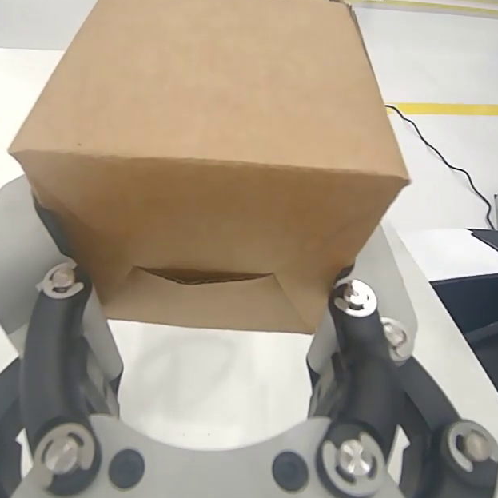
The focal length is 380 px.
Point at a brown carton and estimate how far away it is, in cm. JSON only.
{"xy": [210, 145], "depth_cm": 7.7}
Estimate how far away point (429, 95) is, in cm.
194.5
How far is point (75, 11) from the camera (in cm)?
227.5
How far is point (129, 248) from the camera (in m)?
0.096
